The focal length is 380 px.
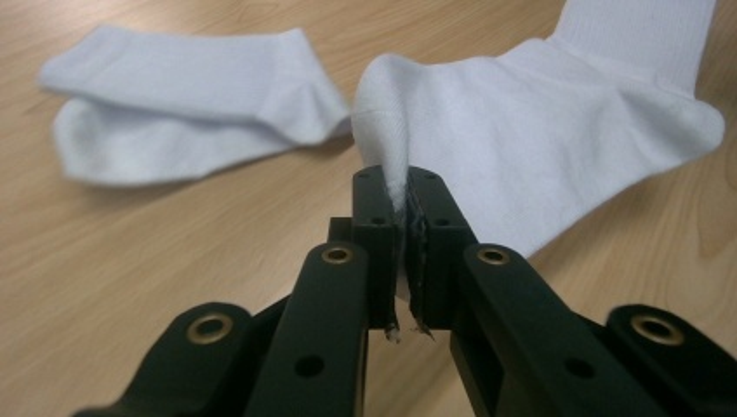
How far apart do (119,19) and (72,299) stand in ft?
0.587

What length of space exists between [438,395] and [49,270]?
6.53 inches

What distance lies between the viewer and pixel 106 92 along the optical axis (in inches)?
6.90

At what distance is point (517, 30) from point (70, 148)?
278 mm

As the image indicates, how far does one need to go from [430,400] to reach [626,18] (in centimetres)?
21.2

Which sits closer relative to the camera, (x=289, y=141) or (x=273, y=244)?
(x=273, y=244)

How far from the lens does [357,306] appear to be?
0.203 ft

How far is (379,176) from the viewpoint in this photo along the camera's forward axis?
0.105 m

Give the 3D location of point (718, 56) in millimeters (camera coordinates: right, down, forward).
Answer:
(260, -112, 277)

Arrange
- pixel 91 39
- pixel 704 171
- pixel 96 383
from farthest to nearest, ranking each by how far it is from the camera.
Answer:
pixel 704 171 > pixel 91 39 > pixel 96 383

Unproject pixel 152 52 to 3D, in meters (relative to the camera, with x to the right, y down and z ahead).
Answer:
(-0.116, -0.084, 0.202)

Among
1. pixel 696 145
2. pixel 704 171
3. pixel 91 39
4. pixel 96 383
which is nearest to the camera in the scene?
pixel 96 383

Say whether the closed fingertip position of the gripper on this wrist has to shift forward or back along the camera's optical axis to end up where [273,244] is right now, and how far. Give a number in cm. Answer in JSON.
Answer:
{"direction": "forward", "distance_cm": 5.7}

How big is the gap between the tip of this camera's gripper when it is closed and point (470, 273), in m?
0.042

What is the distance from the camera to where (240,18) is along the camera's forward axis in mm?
244

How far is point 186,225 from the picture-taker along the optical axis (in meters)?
0.169

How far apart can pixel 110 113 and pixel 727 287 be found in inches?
12.17

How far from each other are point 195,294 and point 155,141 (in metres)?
0.082

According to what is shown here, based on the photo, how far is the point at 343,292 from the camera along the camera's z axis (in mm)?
65

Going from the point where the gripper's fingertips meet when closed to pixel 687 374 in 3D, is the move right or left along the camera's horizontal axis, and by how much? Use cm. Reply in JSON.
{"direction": "right", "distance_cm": 3.3}

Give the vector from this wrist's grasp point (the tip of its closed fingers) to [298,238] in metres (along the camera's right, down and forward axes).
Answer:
(-0.042, 0.008, 0.059)

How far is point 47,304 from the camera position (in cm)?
14.7

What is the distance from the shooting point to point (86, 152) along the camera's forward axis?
0.541 feet

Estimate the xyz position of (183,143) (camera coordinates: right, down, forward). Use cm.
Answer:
(-9.1, -3.2, 18.6)

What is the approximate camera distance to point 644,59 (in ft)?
0.616

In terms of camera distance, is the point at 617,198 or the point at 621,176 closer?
the point at 621,176

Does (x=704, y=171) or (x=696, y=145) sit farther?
(x=704, y=171)
